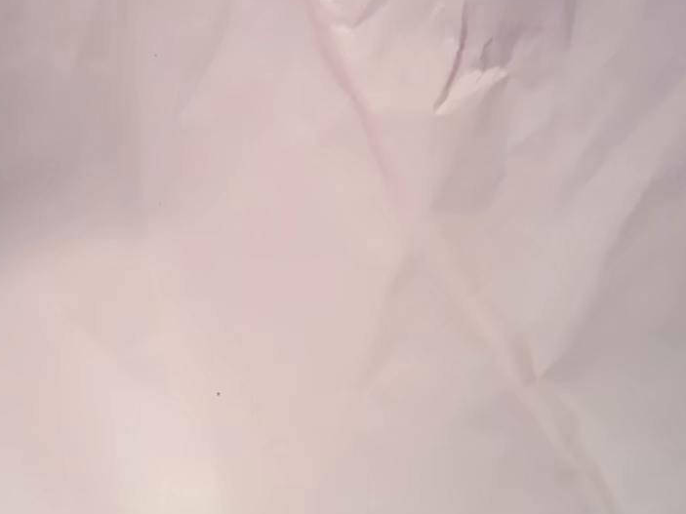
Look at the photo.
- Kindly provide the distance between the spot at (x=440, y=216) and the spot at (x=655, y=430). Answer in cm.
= 14
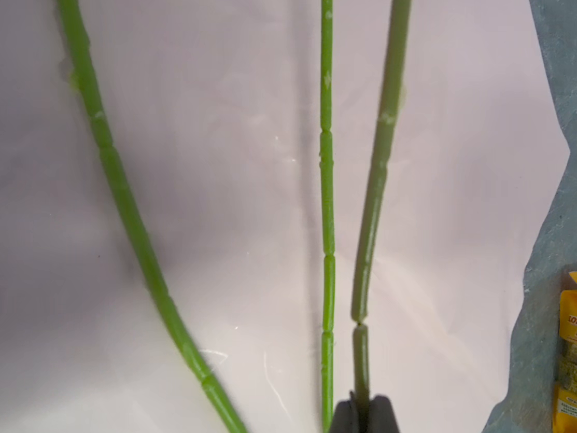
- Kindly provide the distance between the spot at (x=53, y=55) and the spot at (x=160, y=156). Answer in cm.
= 4
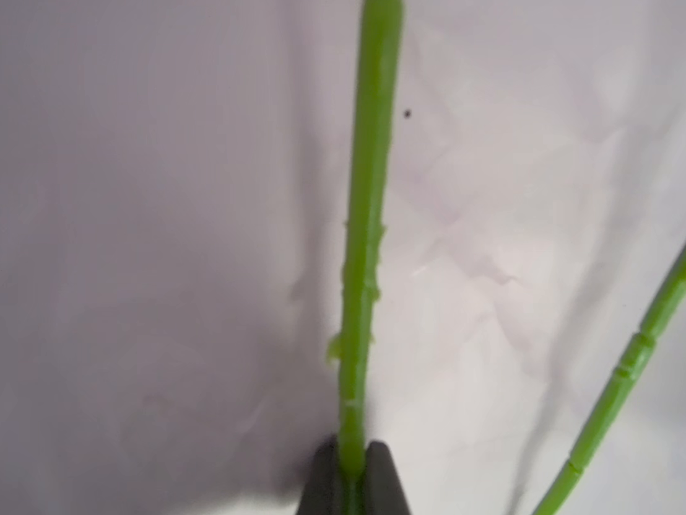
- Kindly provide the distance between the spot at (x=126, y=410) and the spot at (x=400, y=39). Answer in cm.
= 7
